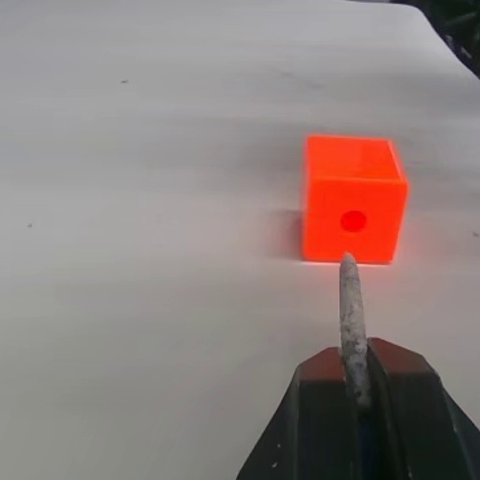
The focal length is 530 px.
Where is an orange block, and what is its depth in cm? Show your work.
Location: (350, 199)
Endpoints: (303, 197), (406, 202)
Span in pixels = √((406 − 303)² + (202 − 197)²) = 103 px
Actual span ≈ 2.9 cm
Depth = focal length × actual span ÷ span in pixels = 530 × 2.9 ÷ 103 = 14.9 cm
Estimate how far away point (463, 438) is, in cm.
6.8
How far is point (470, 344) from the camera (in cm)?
13.8
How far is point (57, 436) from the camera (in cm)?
10.7
